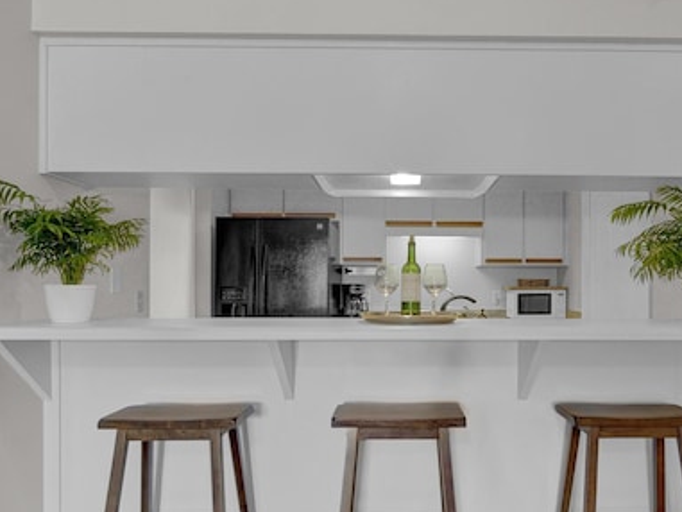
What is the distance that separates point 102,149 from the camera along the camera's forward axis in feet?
8.45

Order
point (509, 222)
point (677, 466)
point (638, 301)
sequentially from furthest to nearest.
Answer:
point (509, 222)
point (638, 301)
point (677, 466)

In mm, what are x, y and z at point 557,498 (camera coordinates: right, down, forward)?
(817, 915, 2391)

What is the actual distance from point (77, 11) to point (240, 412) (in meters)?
1.55

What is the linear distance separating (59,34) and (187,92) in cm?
51

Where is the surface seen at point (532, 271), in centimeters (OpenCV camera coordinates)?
(162, 13, 549)

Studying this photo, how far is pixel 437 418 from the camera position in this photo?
2019 millimetres

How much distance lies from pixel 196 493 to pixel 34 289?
962 millimetres

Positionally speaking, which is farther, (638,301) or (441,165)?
(638,301)

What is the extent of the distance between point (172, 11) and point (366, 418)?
5.26ft

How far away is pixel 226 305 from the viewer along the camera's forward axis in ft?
16.7

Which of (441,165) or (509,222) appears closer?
(441,165)

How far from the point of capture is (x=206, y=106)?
255cm

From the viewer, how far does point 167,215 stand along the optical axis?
5029mm

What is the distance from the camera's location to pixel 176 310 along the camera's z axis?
5.02 meters

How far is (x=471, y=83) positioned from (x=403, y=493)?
1.55 meters

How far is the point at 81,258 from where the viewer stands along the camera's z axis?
7.57 ft

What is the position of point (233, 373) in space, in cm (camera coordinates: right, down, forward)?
(-40, 44, 255)

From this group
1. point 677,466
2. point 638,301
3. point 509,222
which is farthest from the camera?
point 509,222

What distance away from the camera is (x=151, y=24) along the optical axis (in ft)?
8.31

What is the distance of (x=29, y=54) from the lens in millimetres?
2570

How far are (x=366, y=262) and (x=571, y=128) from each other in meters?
3.12
